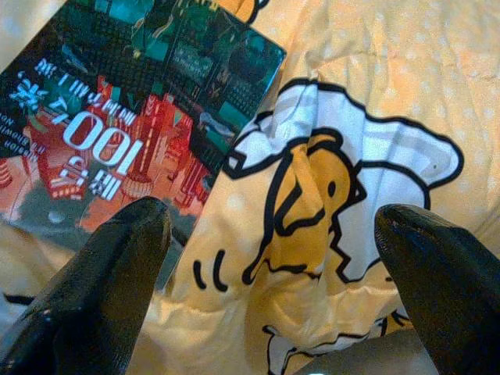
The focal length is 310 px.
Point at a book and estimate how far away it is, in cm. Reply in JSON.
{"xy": [129, 99], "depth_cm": 20.0}
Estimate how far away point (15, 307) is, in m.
0.186
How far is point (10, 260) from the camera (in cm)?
17.8
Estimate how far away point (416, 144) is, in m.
0.255
